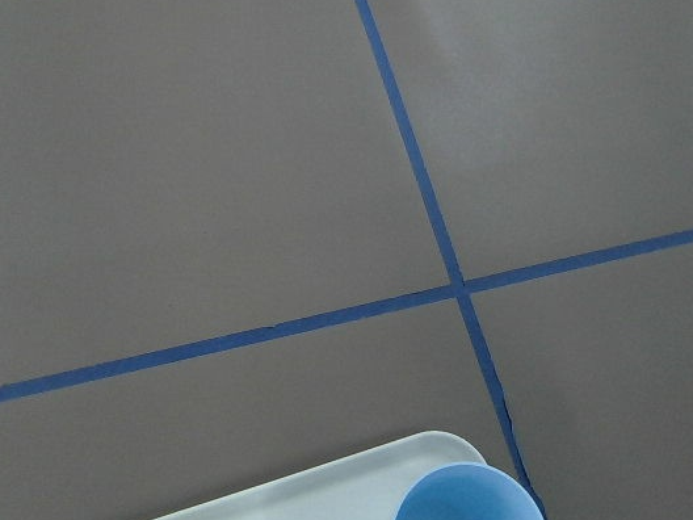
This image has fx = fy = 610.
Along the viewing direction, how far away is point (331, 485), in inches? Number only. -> 14.5
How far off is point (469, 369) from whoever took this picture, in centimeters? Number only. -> 40.5
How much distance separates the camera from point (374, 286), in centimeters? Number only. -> 42.4
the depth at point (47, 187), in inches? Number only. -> 17.2
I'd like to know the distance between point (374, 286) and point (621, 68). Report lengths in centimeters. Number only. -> 29.0
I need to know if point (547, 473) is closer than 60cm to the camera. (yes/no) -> yes
